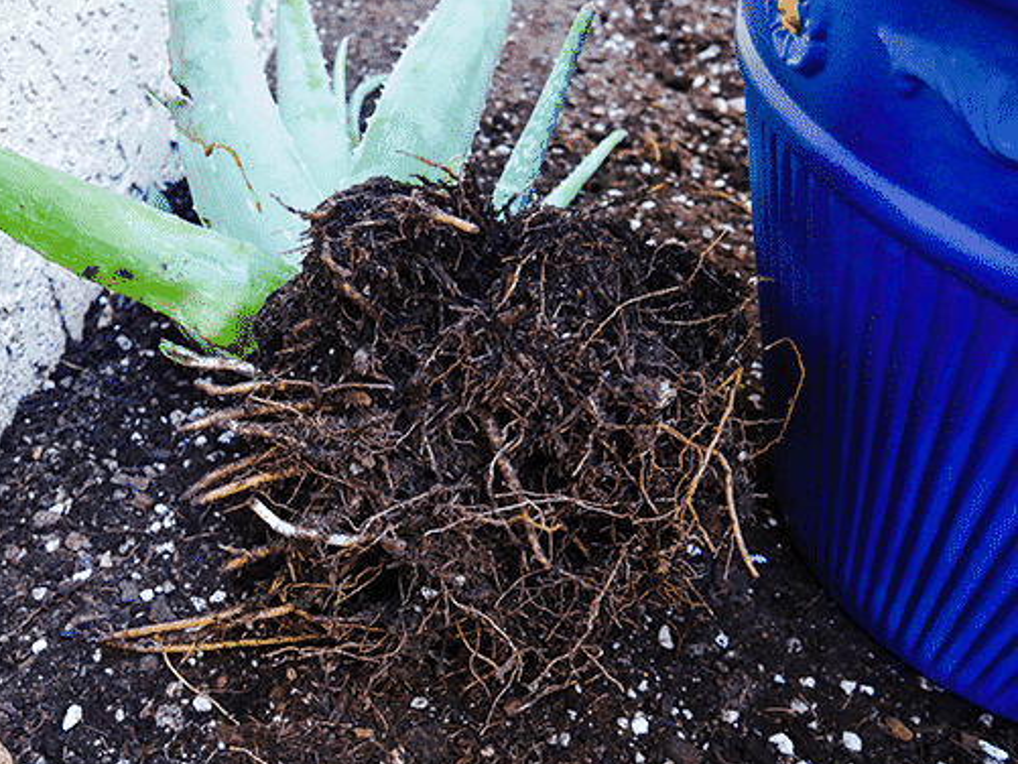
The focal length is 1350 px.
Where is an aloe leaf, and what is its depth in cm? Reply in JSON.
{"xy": [98, 234], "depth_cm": 61.7}
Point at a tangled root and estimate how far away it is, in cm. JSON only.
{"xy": [486, 435], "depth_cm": 61.3}
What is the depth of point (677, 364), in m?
0.623
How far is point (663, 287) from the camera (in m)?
0.647
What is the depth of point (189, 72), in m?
0.674
